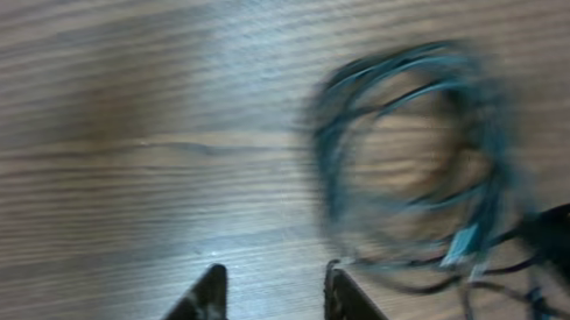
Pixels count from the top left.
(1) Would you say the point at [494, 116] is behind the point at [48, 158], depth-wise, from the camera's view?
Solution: Yes
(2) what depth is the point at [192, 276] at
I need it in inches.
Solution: About 10.2 inches
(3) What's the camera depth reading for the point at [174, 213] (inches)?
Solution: About 9.6 inches
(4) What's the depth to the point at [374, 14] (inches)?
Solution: About 9.5 inches
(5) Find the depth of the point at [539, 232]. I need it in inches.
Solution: About 8.9 inches
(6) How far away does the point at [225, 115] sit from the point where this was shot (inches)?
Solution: About 9.3 inches
